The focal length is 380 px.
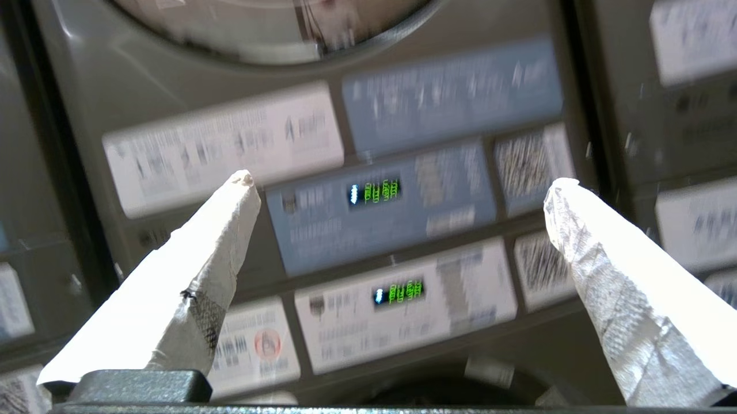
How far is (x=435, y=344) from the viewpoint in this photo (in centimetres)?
47.4

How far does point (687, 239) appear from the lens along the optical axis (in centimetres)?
47.9

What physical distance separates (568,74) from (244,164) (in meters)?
0.41

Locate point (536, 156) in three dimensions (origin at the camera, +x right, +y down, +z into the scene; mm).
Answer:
(211, -69, 463)

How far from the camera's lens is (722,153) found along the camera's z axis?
460mm

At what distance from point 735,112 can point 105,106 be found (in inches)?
29.50

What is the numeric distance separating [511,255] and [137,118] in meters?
0.47

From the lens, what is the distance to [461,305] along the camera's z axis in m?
0.47

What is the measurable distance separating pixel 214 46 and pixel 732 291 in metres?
0.72

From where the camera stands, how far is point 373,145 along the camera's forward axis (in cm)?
44.1

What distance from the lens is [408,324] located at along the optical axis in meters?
0.47

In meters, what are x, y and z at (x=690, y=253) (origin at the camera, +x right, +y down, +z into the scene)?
(0.421, 0.055, 0.482)

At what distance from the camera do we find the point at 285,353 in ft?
1.49

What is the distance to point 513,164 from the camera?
459mm

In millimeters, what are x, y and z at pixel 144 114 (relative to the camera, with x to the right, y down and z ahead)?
(-254, -112, 432)

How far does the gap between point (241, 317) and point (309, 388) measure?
122mm

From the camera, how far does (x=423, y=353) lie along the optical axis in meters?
0.47

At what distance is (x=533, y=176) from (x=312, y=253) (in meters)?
0.29
